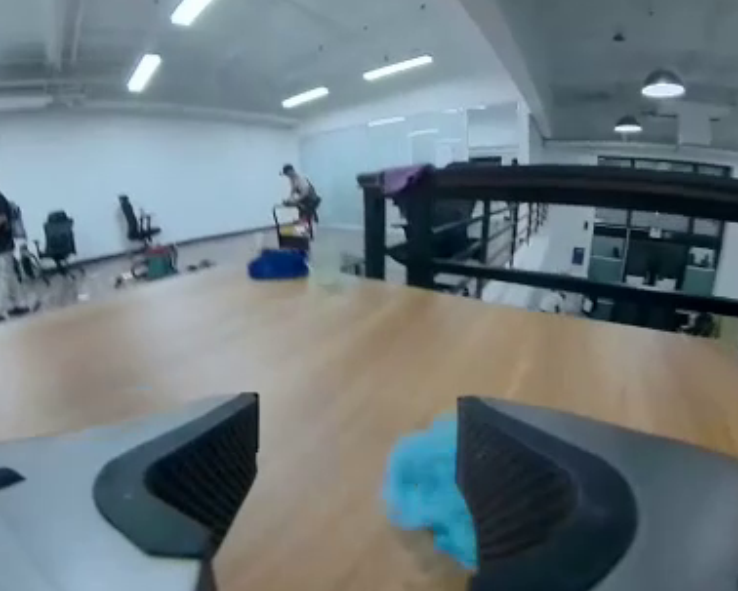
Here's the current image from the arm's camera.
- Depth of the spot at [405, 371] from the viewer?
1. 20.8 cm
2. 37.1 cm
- 2
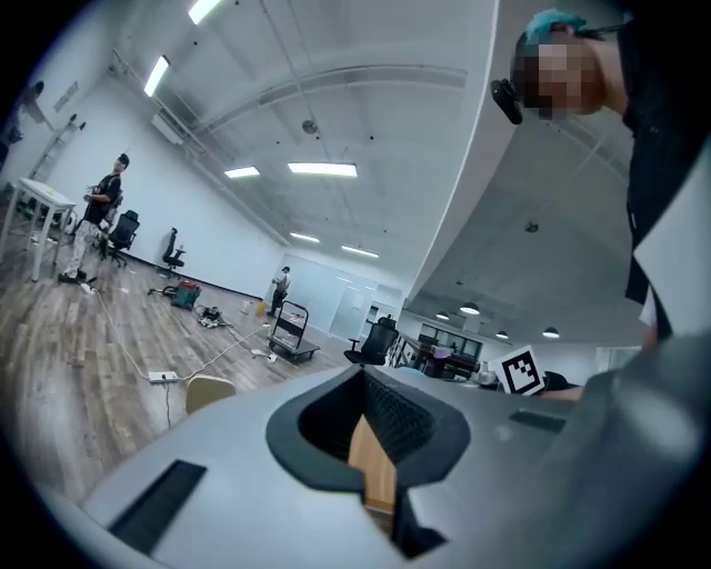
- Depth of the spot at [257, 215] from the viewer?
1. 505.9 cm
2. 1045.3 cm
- 1
